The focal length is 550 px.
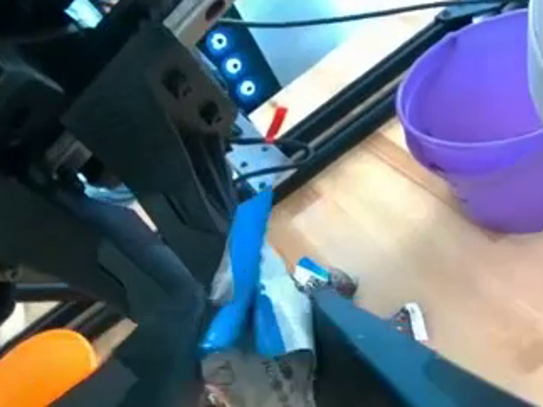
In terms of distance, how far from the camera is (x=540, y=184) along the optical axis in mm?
397

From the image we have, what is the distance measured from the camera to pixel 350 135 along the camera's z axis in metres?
0.611

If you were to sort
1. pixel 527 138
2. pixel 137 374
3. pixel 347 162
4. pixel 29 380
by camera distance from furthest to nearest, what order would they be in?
pixel 347 162
pixel 29 380
pixel 527 138
pixel 137 374

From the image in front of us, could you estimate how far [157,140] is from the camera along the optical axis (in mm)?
121

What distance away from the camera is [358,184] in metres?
0.572

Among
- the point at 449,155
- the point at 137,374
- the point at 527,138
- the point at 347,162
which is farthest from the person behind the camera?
the point at 347,162

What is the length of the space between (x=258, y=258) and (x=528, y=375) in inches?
13.26

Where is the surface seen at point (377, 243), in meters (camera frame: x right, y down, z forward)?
(0.095, 0.036, 0.509)

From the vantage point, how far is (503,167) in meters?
0.383

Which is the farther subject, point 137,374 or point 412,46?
point 412,46

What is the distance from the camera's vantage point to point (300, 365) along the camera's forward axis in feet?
0.309

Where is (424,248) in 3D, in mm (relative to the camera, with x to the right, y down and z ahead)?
(130, 39, 483)

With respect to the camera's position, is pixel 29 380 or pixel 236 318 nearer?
pixel 236 318

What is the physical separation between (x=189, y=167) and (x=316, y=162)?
494 millimetres

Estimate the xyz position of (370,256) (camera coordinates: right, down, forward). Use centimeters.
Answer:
(8.8, 4.8, 50.3)

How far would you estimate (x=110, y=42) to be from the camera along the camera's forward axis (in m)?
0.130

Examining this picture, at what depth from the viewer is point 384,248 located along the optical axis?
50.3 cm

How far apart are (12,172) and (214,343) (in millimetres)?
73

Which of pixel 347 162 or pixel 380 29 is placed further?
pixel 380 29

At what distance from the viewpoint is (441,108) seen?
1.573ft

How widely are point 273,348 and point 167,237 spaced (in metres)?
0.043

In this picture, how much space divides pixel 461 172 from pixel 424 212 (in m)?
0.111

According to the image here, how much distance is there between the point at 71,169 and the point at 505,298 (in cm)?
36.6
